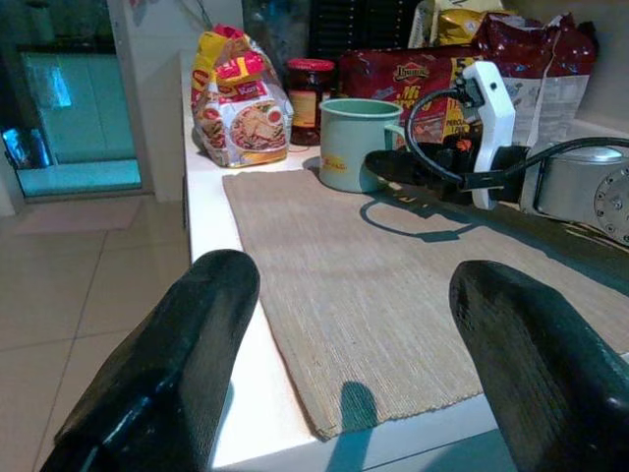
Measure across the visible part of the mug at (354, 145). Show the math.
Actual size ≈ 7.5 cm
Opposite edges: (321, 145), (393, 146)
Size in pixels = √((393 − 321)² + (146 − 145)²) = 72 px
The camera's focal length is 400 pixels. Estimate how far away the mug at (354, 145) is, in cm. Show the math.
Distance from the camera = focal length × actual size ÷ size in pixels = 400 × 7.5 ÷ 72 = 41.7 cm
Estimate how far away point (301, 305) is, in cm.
24.9
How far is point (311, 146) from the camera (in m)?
0.545
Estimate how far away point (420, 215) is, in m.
0.369
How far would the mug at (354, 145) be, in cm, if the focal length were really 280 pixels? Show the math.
Distance from the camera = focal length × actual size ÷ size in pixels = 280 × 7.5 ÷ 72 = 29.2 cm
